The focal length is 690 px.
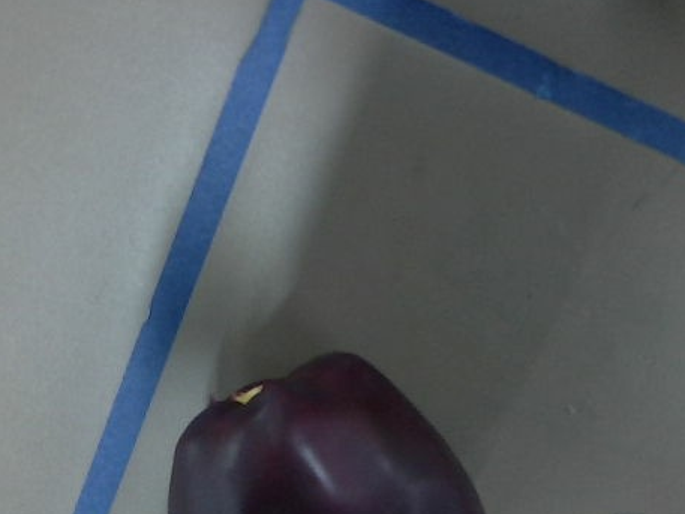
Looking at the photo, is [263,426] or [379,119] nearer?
[263,426]

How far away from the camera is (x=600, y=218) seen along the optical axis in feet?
0.633

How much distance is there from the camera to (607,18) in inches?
7.11

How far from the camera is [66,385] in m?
0.197

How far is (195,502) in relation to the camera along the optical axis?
0.553 ft

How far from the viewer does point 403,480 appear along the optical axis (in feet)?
0.531

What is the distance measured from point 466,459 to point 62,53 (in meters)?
0.160

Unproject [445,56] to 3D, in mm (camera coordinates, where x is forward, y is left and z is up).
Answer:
(181, -26, 51)

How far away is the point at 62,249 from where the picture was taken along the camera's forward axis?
0.188 m

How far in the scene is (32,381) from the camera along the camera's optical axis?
0.196m

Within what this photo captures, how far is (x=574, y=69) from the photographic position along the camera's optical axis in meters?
0.183

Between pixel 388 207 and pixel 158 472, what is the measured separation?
0.342 ft

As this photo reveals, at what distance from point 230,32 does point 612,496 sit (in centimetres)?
17.7

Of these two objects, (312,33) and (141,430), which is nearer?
(312,33)

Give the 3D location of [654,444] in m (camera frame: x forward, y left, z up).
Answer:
(0.211, -0.095, -0.057)

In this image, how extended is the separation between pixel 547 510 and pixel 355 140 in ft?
0.425

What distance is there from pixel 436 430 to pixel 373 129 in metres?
0.085

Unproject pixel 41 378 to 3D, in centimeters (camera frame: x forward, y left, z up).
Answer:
(19.6, 8.6, -3.5)

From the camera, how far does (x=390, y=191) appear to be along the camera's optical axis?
188 mm

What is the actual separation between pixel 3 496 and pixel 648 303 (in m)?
0.198

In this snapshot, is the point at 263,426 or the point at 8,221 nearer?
the point at 263,426
